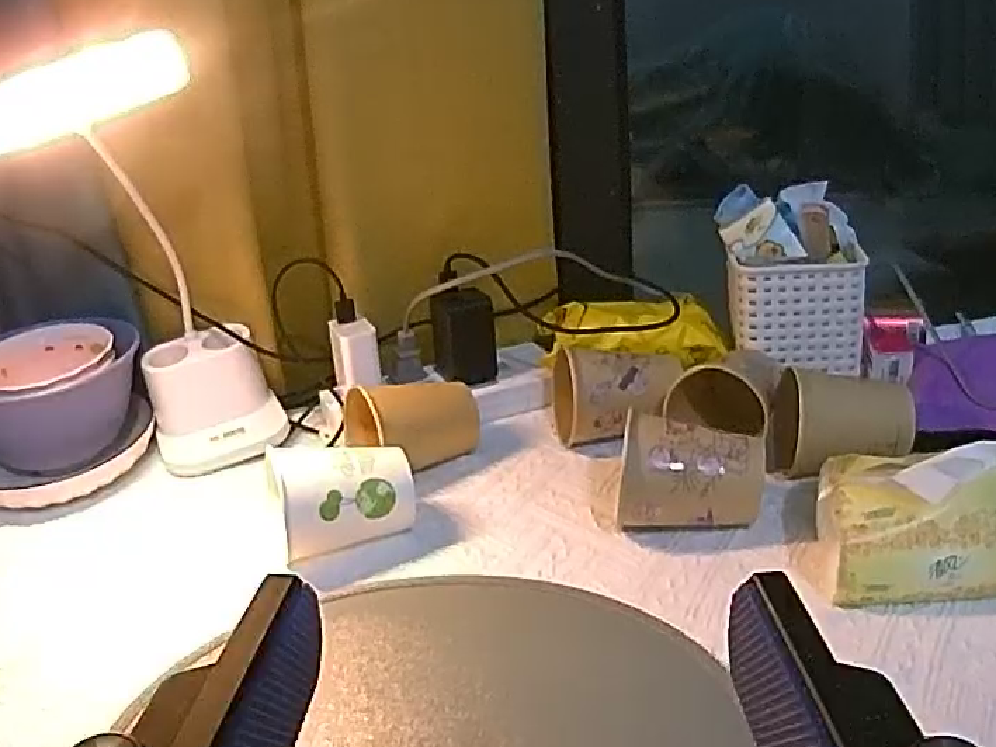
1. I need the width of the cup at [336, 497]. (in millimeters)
81 mm
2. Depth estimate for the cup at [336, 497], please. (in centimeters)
48.6 cm
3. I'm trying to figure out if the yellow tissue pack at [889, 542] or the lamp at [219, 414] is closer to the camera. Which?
The yellow tissue pack
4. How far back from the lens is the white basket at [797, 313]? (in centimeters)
60.4 cm
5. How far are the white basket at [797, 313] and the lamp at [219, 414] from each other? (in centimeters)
44.2 cm
